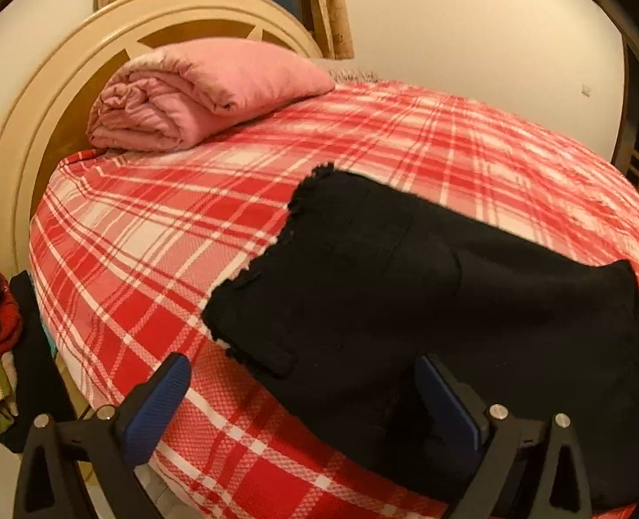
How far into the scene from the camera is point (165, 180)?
30.8 centimetres

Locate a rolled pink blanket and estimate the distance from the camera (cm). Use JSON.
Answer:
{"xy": [203, 93], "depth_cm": 34.7}

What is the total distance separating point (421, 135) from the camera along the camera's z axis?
1.369ft

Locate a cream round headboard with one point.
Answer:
(24, 133)

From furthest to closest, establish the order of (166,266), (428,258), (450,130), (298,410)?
(450,130) → (166,266) → (428,258) → (298,410)

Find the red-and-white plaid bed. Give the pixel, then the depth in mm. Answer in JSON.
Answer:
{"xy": [155, 242], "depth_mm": 223}

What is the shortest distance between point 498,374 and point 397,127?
0.454 meters

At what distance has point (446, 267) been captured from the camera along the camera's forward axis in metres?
0.125

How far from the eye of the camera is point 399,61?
1408mm

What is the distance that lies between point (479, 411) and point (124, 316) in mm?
233

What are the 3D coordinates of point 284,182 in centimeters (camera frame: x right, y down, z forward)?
(-3.6, -8.2, 27.4)

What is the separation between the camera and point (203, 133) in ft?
1.291

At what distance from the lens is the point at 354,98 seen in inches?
25.60

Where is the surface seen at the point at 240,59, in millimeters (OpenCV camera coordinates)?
(-137, -380, 384)

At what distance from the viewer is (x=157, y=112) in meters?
0.358

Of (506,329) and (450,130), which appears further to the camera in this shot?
(450,130)

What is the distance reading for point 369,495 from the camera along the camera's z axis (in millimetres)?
94

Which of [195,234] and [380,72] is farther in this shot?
[380,72]

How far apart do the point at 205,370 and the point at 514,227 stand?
0.972ft

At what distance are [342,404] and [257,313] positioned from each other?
0.183 feet
